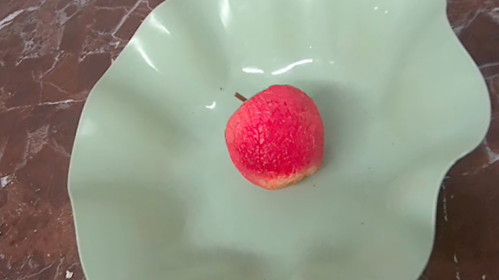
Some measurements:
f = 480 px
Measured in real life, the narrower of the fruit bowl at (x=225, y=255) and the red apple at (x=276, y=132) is the red apple.
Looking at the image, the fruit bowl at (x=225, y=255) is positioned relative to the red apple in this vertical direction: down.
